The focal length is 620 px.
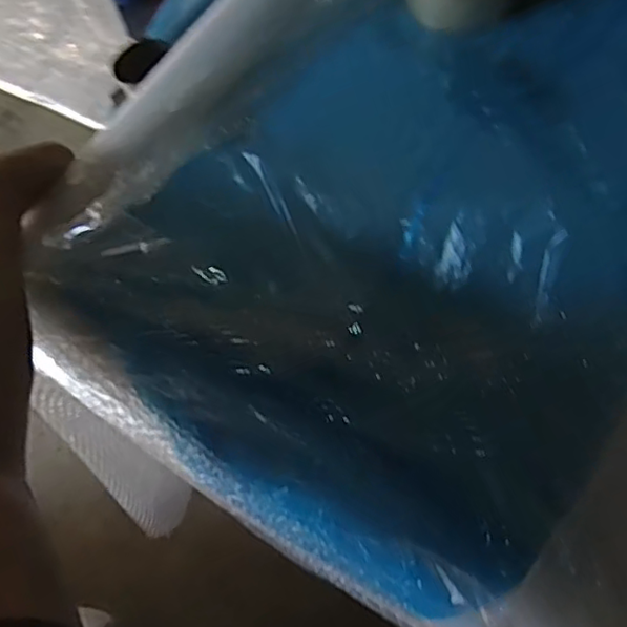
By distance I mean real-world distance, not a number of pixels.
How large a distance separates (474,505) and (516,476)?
32 millimetres

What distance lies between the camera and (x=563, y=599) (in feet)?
1.10

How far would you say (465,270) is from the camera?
416 millimetres

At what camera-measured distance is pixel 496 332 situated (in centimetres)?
40.1

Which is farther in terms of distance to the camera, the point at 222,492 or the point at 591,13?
the point at 591,13

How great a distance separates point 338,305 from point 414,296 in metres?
0.05

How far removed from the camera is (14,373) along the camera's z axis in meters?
0.39

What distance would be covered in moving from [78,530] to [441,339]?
143.4 cm

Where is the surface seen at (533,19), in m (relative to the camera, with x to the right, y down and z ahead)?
(0.201, -0.270, 0.539)

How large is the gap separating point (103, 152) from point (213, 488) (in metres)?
0.29

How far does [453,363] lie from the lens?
1.325 feet

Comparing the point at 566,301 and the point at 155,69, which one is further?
the point at 155,69

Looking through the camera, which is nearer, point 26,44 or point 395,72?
point 395,72

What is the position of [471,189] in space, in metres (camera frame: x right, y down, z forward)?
(0.109, -0.085, 0.414)

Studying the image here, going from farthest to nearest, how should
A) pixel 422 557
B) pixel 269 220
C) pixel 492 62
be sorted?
pixel 492 62, pixel 269 220, pixel 422 557

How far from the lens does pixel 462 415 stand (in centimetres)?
39.4

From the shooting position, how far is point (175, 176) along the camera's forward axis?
19.07 inches

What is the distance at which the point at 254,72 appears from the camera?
1.740ft

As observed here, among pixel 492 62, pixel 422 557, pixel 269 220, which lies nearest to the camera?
pixel 422 557

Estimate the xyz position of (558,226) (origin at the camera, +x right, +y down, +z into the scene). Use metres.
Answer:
(0.158, -0.056, 0.383)

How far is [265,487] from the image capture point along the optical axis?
39.6 cm

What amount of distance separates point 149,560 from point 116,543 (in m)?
0.11

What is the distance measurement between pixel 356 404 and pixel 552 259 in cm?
15.9
